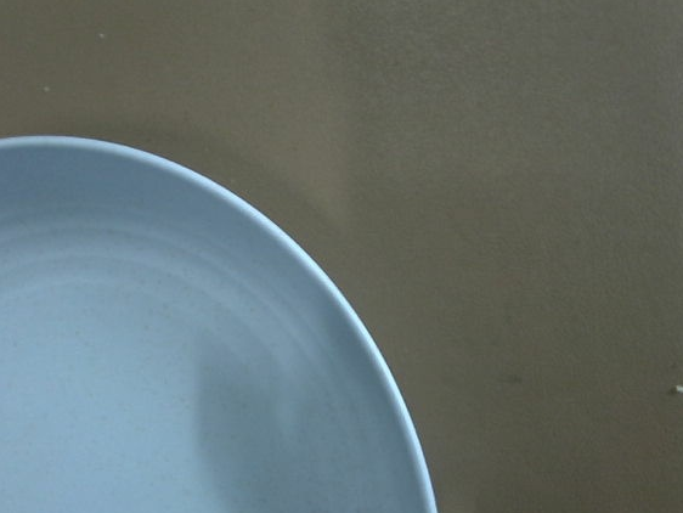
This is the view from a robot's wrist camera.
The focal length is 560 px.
distance camera the spot at (530, 201)
Report lengths in centimeters. Digits only. 15
I'd like to know the distance between the spot at (380, 103) and the spot at (163, 150). Report lengths in centimeters. Digits only. 7
From the camera's point of view, is the spot at (212, 99) more than 30 cm away? no
Which one's nearer, the spot at (547, 489) or the spot at (163, 150)? spot at (547, 489)
